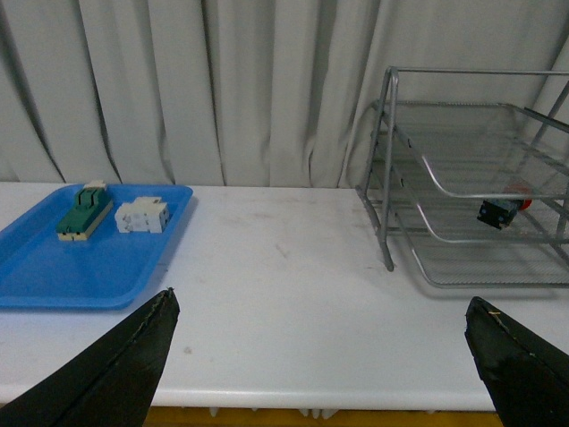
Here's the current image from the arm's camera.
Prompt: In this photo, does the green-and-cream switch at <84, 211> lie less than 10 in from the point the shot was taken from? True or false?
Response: False.

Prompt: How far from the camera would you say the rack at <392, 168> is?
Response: 21.6 in.

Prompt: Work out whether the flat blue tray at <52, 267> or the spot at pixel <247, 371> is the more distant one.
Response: The flat blue tray at <52, 267>.

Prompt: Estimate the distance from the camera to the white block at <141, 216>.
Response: 22.9 in.

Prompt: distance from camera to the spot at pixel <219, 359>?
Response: 15.1 in.

